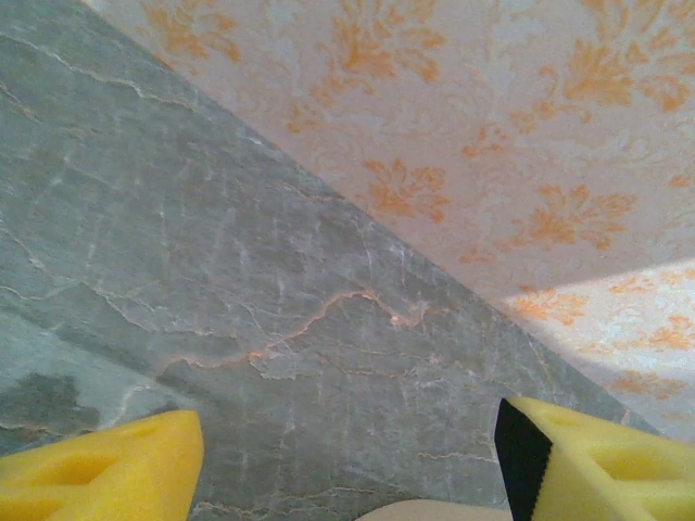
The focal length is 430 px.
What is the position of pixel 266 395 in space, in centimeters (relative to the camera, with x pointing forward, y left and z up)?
(20.6, 3.6, -6.5)

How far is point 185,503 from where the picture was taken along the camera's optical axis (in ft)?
0.28

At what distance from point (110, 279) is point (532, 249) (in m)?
0.23

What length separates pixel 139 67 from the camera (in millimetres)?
214

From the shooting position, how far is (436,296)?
0.958 feet

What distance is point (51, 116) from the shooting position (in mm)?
184

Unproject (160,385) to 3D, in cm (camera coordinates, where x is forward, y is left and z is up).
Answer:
(18.0, 7.7, -5.3)

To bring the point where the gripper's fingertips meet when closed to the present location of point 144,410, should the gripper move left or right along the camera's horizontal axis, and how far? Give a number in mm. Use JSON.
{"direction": "left", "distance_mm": 82}

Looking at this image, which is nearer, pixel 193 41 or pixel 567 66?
pixel 567 66

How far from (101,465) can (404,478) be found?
20.3 cm

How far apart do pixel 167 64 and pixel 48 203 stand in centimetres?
9.7

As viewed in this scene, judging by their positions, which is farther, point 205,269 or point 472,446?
point 472,446

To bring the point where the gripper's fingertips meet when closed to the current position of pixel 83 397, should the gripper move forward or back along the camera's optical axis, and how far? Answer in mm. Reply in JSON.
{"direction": "forward", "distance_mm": 70}

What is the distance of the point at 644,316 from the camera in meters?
0.28

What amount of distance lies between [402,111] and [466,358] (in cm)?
17.3

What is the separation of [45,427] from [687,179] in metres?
0.28

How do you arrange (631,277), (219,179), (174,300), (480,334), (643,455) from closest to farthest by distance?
1. (643,455)
2. (174,300)
3. (219,179)
4. (631,277)
5. (480,334)

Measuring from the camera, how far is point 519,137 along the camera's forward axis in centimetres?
19.8

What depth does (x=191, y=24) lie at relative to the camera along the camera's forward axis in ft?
0.65

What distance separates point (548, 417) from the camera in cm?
7.9

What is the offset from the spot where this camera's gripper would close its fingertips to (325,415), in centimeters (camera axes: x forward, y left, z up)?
(12.7, 1.0, -4.5)

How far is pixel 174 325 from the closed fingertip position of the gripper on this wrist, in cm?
12.3

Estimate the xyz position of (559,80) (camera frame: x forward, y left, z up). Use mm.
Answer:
(171, -88, 73)

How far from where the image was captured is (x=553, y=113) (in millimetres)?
183

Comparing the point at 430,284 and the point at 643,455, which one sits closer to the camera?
the point at 643,455

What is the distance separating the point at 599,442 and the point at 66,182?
0.20 metres

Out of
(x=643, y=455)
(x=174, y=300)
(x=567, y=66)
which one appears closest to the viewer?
(x=643, y=455)
